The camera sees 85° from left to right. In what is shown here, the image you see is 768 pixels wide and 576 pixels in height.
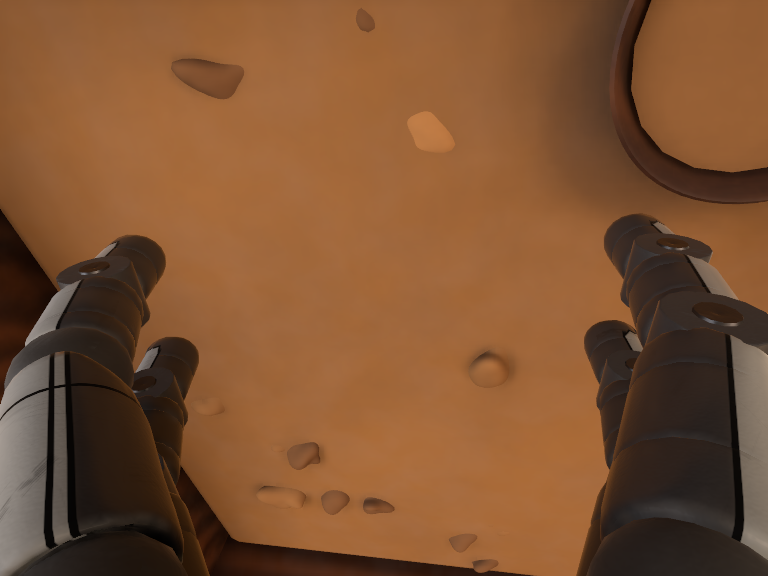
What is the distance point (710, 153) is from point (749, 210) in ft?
0.172

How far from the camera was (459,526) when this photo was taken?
41.9 centimetres

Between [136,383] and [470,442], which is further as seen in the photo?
[470,442]

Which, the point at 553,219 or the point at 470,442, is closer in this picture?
the point at 553,219

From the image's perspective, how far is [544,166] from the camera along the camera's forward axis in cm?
20.5

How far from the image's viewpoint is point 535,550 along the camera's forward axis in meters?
0.422

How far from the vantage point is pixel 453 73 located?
18.8 centimetres

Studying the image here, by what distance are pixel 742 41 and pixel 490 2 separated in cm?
9.3

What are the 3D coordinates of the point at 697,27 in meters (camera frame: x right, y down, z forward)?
(0.113, -0.094, 0.151)

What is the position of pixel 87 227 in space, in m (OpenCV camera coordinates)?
(-0.194, -0.040, 0.274)

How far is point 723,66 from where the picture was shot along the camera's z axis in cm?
15.7

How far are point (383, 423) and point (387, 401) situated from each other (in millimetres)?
28

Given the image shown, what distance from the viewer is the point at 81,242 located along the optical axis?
0.282 metres

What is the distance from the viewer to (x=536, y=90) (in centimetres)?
18.7

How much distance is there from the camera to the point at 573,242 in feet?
0.741

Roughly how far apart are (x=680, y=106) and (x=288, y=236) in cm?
20.0

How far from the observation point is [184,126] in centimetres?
22.3

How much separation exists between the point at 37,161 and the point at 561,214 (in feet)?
0.996

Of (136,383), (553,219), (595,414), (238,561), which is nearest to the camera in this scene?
(136,383)

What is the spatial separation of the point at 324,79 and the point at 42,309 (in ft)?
1.011

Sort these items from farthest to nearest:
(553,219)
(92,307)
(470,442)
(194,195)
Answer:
(470,442)
(194,195)
(553,219)
(92,307)

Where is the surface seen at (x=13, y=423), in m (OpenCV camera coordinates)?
(-0.051, 0.019, 0.057)
